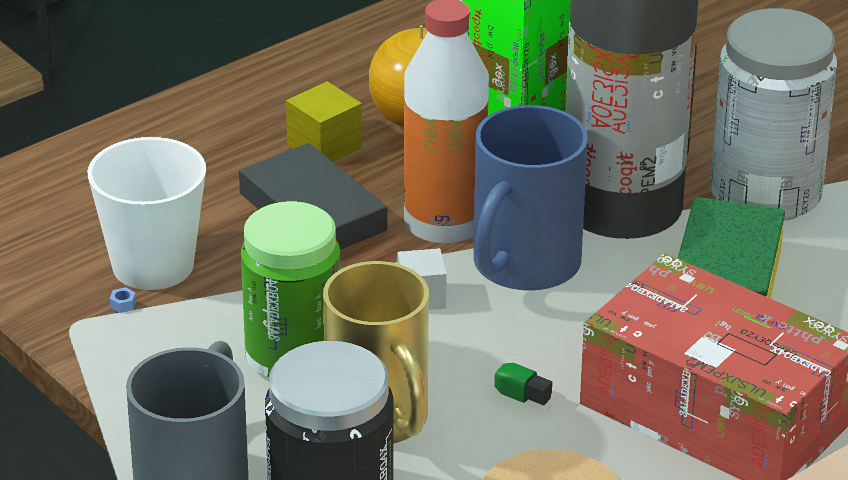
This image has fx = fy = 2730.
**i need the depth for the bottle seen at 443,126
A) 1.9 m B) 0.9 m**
A

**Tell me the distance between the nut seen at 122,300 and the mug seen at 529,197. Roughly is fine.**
0.3 m

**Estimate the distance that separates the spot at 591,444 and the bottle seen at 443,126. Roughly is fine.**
0.3 m

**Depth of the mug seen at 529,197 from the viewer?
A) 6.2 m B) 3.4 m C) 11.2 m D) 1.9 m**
D

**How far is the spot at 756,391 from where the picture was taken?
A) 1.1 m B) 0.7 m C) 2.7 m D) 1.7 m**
D

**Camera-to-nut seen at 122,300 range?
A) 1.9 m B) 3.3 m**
A

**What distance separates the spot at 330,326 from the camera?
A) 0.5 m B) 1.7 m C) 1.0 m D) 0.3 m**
B

